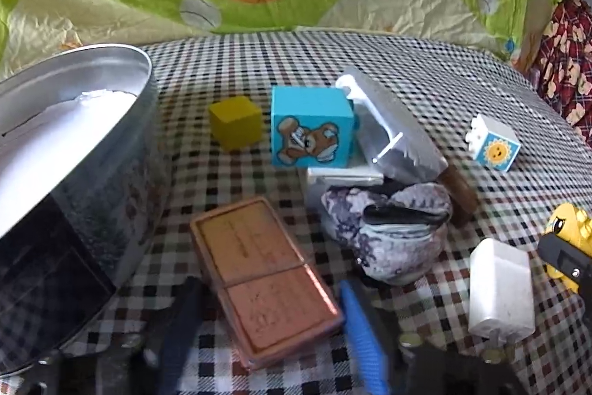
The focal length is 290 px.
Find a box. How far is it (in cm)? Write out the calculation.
Position in the image: (312, 120)
Edges: (271, 126), (354, 126)
Apparent size = 354 − 271 = 83 px
True size ≈ 3.8 cm
Depth = focal length × true size / apparent size = 290 × 3.8 / 83 = 13.3 cm
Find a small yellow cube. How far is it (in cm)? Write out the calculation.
Position in the image: (235, 118)
Edges: (211, 129), (262, 116)
Apparent size = √((262 − 211)² + (129 − 116)²) = 53 px
True size ≈ 3.6 cm
Depth = focal length × true size / apparent size = 290 × 3.6 / 53 = 19.7 cm
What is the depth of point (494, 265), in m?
0.11
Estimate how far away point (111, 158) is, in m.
0.10
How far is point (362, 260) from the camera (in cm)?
12.4
